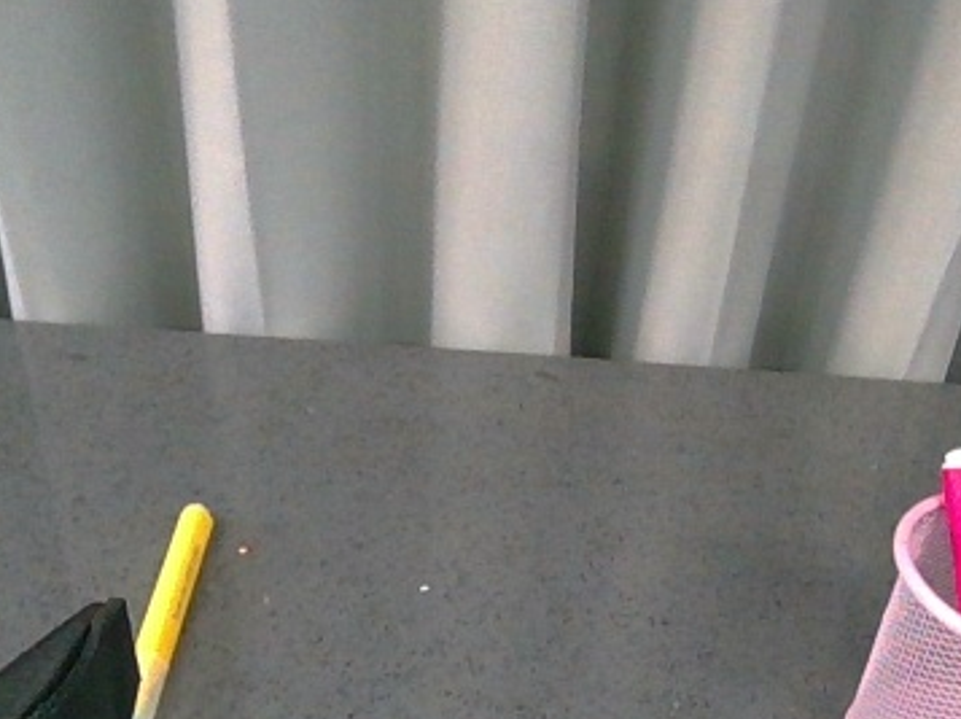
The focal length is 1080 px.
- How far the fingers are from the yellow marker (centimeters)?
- Around 37.9 cm.
